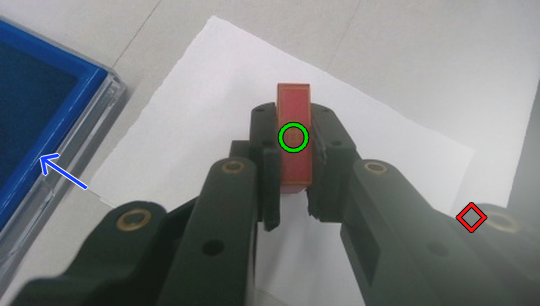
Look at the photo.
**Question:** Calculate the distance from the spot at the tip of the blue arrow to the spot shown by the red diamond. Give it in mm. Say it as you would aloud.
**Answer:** one hundred forty millimetres

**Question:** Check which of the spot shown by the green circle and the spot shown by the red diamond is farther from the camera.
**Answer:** the spot shown by the green circle

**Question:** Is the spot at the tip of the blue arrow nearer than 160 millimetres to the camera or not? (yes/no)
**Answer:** yes

